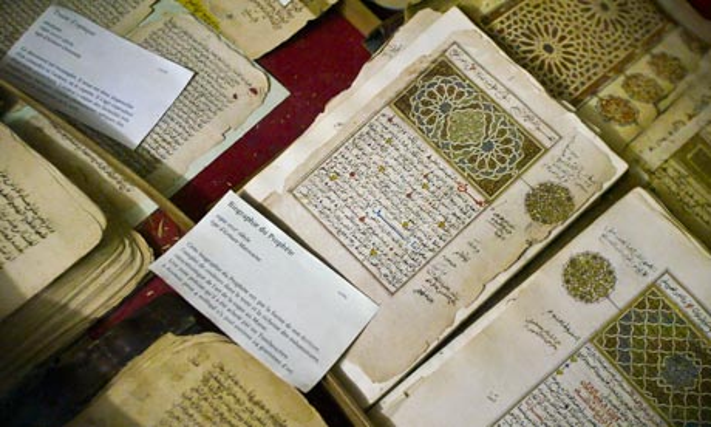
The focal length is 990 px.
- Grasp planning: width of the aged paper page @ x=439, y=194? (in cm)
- 16.2 centimeters
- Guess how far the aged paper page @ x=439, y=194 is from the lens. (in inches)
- 26.1 inches
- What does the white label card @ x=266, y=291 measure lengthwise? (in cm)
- 12.9 centimeters
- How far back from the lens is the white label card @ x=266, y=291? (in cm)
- 64.9 centimeters
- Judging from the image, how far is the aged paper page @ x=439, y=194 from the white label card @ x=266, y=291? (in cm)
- 13.2 centimeters
